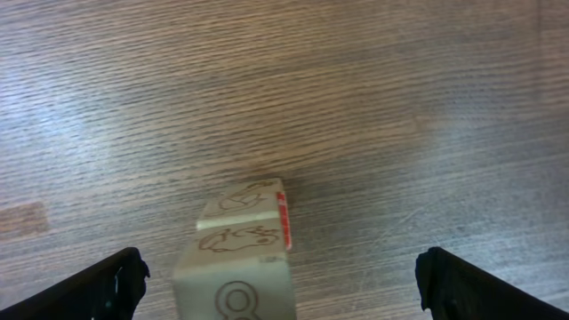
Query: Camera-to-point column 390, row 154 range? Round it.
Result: 17 centimeters
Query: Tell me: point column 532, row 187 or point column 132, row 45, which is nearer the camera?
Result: Point column 132, row 45
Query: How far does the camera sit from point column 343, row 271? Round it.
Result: 17 centimeters
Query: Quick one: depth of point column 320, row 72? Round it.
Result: 16 centimeters
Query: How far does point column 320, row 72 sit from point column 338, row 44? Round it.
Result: 2 centimeters
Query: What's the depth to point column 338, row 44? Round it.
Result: 16 centimeters
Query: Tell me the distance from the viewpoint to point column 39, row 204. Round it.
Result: 16 centimeters
